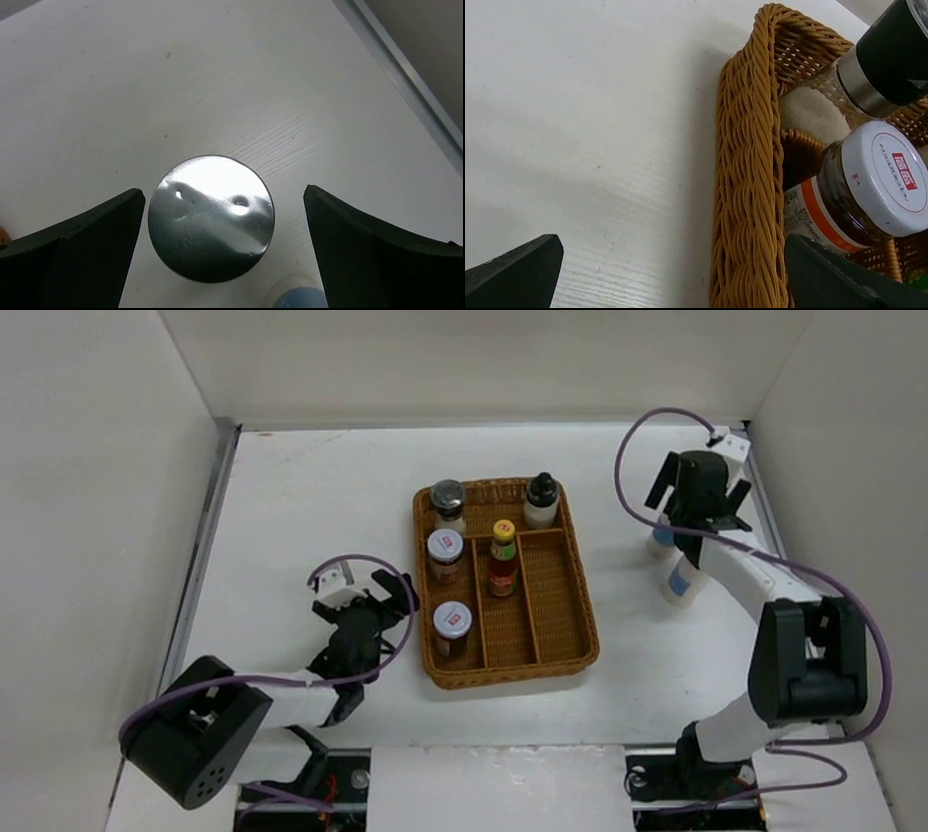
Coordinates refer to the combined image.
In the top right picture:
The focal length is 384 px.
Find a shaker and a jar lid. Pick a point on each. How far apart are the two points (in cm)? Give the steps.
Shaker: at (911, 48), depth ~ 19.8 cm
Jar lid: at (887, 177), depth ~ 18.5 cm
Offset in the image plane ~ 7.1 cm
Depth offset = 19.8 - 18.5 = 1.3 cm
Distance = sqrt(offset in the image plane**2 + depth offset**2) = sqrt(7.1**2 + 1.3**2) = 7.2 cm
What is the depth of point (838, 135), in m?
0.257
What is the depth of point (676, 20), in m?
0.315
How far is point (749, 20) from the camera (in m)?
0.369
